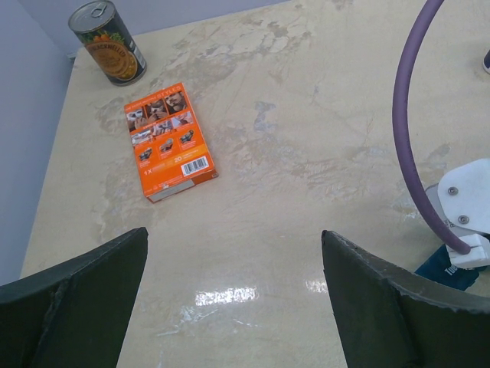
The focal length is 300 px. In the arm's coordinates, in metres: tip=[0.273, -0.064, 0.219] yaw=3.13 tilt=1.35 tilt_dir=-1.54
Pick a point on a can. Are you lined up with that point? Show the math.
Can: pixel (107, 42)
Where the gripper would land if lowered straight down: (274, 298)
Error right in the image ≈ -0.231 m
Error up in the image ≈ 0.359 m
Image right, in the arm's axes = (cos(yaw), sin(yaw)) = (cos(3.13), sin(3.13)) = (-1.000, 0.012)
Image up, in the arm's axes = (-sin(yaw), cos(yaw)) = (-0.012, -1.000)
Move = error right * image right + error up * image up = -0.231 * (-1.000, 0.012) + 0.359 * (-0.012, -1.000) = (0.227, -0.362) m
Goal = tip + move = (0.273, -0.064) + (0.227, -0.362) = (0.500, -0.426) m
Length of the move = sqrt(0.227^2 + (-0.362)^2) = 0.427 m
Lined up (within 0.02 m)? 0.427 >= 0.02, so no
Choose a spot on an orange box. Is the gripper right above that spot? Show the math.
Orange box: pixel (167, 142)
Where the gripper would land if lowered straight down: (274, 298)
Error right in the image ≈ -0.139 m
Error up in the image ≈ 0.205 m
Image right, in the arm's axes = (cos(yaw), sin(yaw)) = (cos(3.13), sin(3.13)) = (-1.000, 0.012)
Image up, in the arm's axes = (-sin(yaw), cos(yaw)) = (-0.012, -1.000)
Move = error right * image right + error up * image up = -0.139 * (-1.000, 0.012) + 0.205 * (-0.012, -1.000) = (0.137, -0.207) m
Goal = tip + move = (0.273, -0.064) + (0.137, -0.207) = (0.410, -0.271) m
Length of the move = sqrt(0.137^2 + (-0.207)^2) = 0.248 m
Lined up (within 0.02 m)? 0.248 >= 0.02, so no
